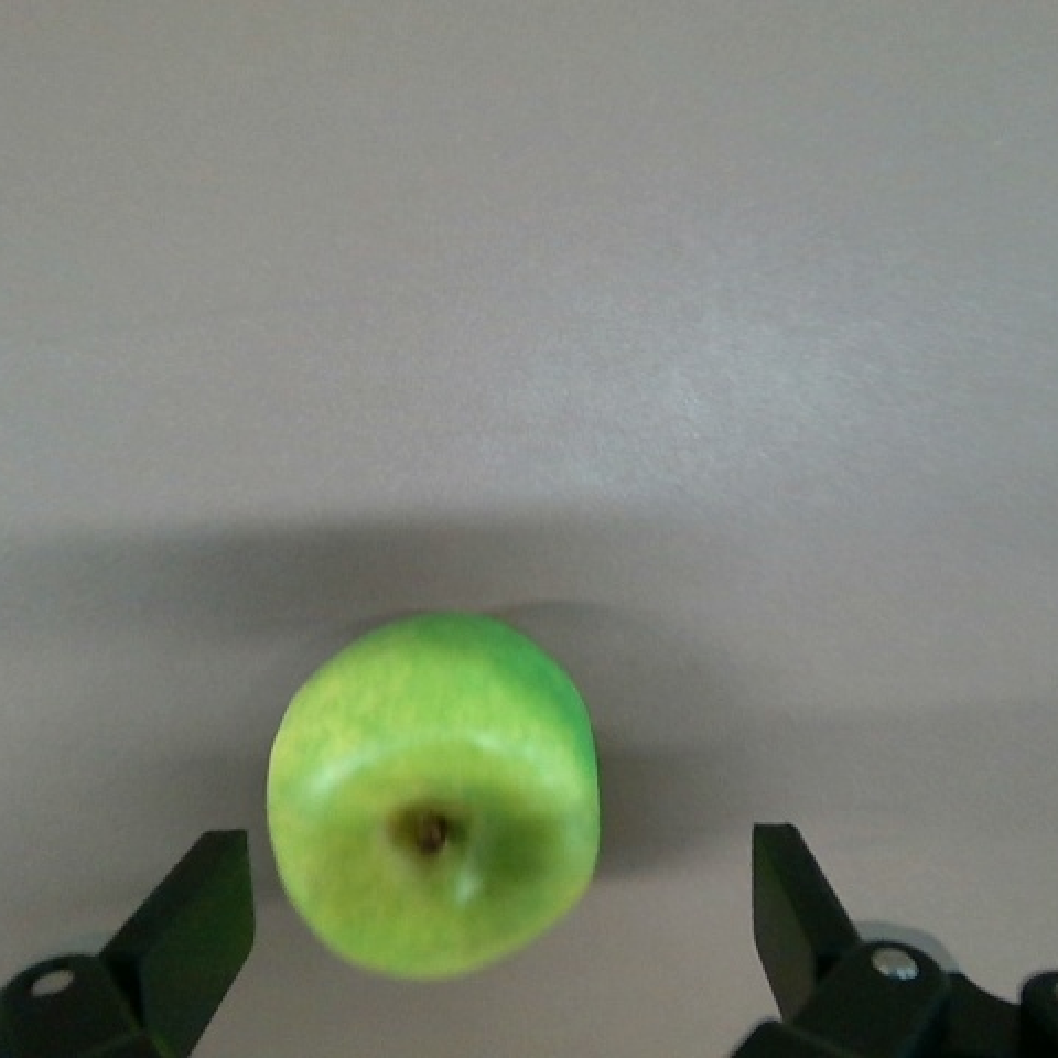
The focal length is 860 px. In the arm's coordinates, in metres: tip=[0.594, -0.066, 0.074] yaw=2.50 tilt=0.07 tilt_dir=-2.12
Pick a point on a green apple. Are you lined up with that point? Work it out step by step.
Green apple: at (433, 761)
Where the gripper would land: (506, 815)
Error right in the image ≈ -0.015 m
Error up in the image ≈ 0.013 m
Image right, in the arm's axes = (cos(yaw), sin(yaw)) = (cos(2.50), sin(2.50)) = (-0.801, 0.598)
Image up, in the arm's axes = (-sin(yaw), cos(yaw)) = (-0.598, -0.801)
Move = error right × image right + error up × image up = -0.015 × (-0.801, 0.598) + 0.013 × (-0.598, -0.801) = (0.004, -0.019) m
New position = tip + move = (0.594, -0.066) + (0.004, -0.019) = (0.598, -0.085) m
Length of the move = √(0.004² + (-0.019)²) = 0.019 m
Lined up (within 0.02 m)? 0.019 < 0.02, so yes
